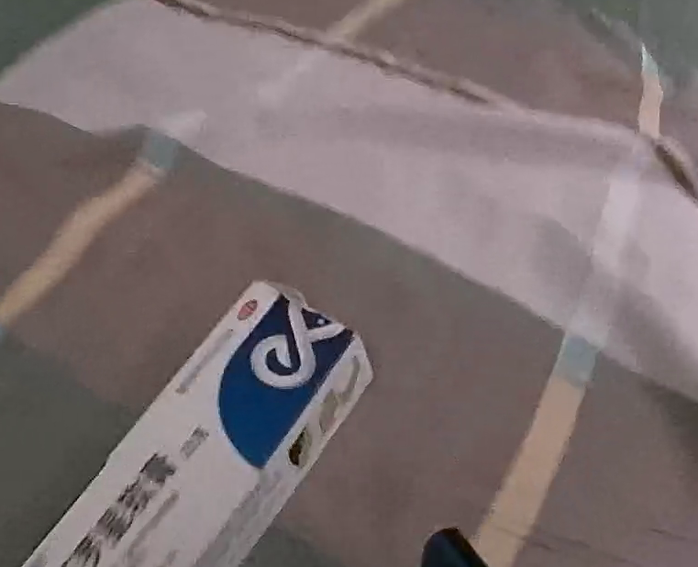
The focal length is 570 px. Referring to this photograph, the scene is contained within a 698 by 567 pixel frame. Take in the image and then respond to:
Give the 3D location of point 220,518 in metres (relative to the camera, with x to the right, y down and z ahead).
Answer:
(-0.032, 0.062, 0.136)

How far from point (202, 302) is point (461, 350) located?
98 mm

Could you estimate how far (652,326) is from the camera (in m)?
0.212

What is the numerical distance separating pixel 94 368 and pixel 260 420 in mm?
74

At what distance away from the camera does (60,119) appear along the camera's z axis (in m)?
0.291

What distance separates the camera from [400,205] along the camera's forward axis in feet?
0.805

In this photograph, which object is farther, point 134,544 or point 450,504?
point 450,504

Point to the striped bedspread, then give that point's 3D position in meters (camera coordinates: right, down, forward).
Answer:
[393,199], at (0.020, -0.037, 0.248)

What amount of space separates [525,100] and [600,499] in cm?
22.7

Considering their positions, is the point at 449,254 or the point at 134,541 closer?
the point at 134,541

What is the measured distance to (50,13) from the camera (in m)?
0.413

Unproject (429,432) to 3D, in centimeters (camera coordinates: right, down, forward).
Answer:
(2.8, 4.7, 18.0)

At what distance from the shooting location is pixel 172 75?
0.317 metres

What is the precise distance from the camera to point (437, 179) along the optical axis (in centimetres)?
25.8

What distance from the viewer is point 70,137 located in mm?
279

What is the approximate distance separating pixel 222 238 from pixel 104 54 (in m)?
0.212

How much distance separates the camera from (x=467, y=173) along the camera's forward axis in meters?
0.262

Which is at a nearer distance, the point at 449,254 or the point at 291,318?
the point at 291,318
